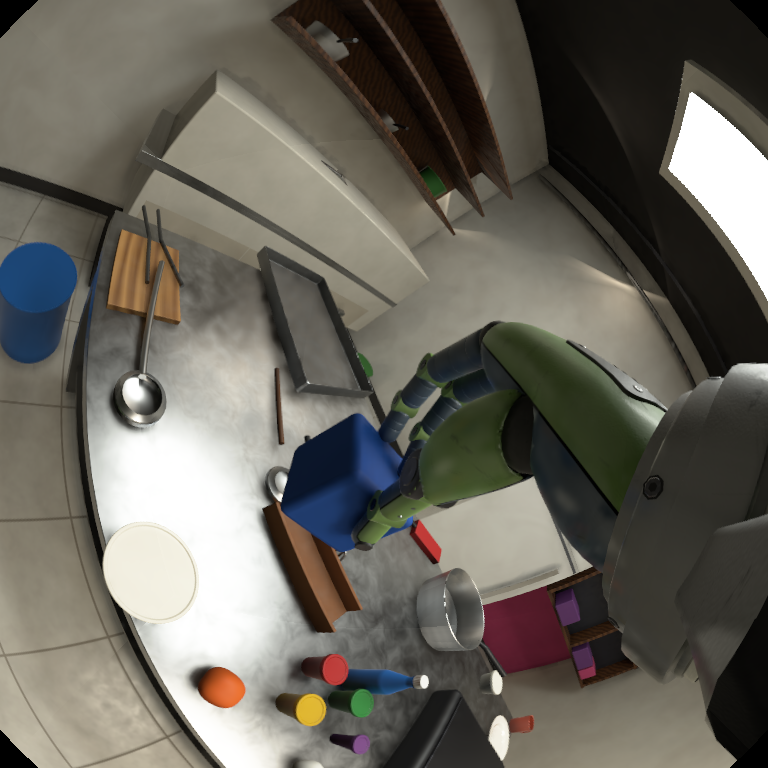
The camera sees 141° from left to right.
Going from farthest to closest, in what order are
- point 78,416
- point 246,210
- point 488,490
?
point 246,210 > point 78,416 > point 488,490

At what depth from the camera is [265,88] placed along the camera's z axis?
1111mm

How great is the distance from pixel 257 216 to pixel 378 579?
1534 millimetres

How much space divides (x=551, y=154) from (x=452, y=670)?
3849 mm

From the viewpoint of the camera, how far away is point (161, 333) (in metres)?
0.532

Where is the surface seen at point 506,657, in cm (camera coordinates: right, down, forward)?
(124.7, 278.5, 212.6)

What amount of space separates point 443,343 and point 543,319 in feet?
3.115

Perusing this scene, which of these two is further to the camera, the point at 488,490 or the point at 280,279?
the point at 280,279

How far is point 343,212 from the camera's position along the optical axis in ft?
4.791

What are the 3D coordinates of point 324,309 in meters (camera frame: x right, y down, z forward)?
(-0.248, -0.310, 1.255)

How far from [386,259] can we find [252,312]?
4.421ft

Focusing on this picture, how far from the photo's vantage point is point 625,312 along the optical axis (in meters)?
2.059

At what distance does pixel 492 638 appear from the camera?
7.350ft

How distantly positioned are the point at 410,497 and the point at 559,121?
10.198 ft

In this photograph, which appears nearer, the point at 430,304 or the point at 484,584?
the point at 484,584

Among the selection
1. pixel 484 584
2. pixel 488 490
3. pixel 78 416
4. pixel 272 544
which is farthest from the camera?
pixel 484 584

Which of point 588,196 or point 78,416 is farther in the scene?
point 588,196

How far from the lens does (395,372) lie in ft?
10.012

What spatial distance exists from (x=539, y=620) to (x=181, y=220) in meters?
3.917

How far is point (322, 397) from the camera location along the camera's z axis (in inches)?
36.75

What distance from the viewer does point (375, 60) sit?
43.60 inches

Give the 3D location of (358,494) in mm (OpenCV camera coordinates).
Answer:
(-13, 57, 155)

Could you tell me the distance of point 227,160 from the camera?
3.008 ft
